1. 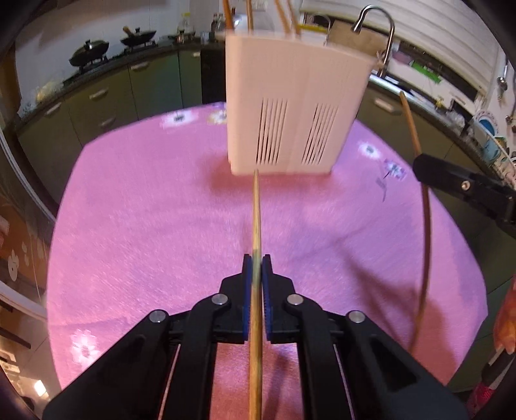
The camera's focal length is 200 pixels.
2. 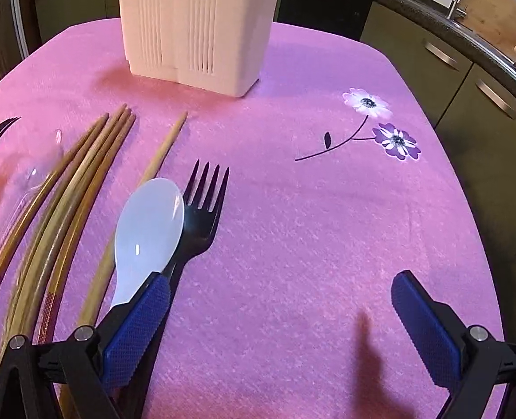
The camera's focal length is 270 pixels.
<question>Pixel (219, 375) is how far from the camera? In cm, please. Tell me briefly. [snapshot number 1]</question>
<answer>About 10.8 cm.</answer>
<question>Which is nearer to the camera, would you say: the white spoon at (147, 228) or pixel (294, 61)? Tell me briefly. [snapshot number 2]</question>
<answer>That would be the white spoon at (147, 228).</answer>
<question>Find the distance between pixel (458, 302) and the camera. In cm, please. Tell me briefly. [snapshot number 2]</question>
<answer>13.7 cm or so.</answer>
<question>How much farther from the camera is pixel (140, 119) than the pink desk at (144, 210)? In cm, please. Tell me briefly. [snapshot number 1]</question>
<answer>98.6 cm more distance.</answer>
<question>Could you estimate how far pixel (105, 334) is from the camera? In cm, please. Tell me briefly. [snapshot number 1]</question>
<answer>10.9 cm from the camera.</answer>
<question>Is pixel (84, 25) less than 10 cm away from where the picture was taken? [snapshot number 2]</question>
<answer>no</answer>
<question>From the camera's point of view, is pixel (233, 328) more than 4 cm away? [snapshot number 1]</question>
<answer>yes</answer>
